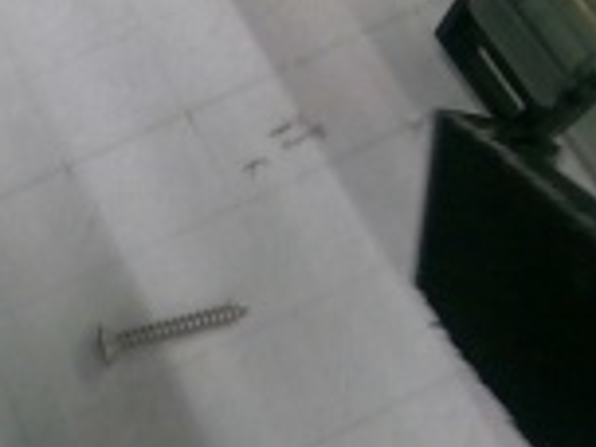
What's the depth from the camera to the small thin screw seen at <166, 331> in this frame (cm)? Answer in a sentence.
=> Looking through the camera, the small thin screw seen at <166, 331> is about 14.1 cm away.
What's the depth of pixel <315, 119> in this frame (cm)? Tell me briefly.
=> Looking through the camera, pixel <315, 119> is about 15.6 cm away.
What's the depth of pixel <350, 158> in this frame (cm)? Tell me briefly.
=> Looking through the camera, pixel <350, 158> is about 15.4 cm away.
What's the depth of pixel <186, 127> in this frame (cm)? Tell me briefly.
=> Looking through the camera, pixel <186, 127> is about 15.2 cm away.
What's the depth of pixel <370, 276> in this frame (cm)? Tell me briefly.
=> Looking through the camera, pixel <370, 276> is about 14.9 cm away.
